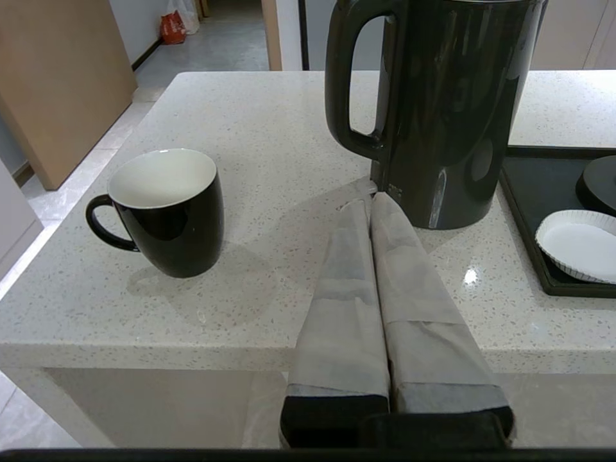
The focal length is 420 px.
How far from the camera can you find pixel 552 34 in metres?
1.724

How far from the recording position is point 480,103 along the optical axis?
0.343 meters

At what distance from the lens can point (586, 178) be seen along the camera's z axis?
18.18 inches

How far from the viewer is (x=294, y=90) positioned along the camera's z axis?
68.9 cm

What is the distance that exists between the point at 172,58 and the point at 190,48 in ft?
0.582

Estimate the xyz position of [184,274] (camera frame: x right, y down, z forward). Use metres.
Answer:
(-0.108, 0.039, 0.372)

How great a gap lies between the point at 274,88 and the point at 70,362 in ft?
1.647

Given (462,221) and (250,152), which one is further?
(250,152)

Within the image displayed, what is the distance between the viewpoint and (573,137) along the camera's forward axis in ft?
1.840

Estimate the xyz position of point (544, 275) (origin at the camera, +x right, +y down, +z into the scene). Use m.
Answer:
(0.213, 0.040, 0.361)

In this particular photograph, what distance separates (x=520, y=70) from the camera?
0.340 metres

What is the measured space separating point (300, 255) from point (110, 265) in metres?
0.184

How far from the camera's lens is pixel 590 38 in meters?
1.734

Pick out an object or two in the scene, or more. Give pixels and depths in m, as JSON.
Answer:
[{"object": "kettle", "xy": [442, 109], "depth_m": 0.348}]

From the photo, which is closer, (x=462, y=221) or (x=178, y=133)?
(x=462, y=221)

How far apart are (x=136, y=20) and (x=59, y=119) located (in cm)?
125.9

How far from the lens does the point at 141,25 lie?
287.8 cm

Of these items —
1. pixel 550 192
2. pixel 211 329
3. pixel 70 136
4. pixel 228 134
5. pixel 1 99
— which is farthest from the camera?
pixel 70 136
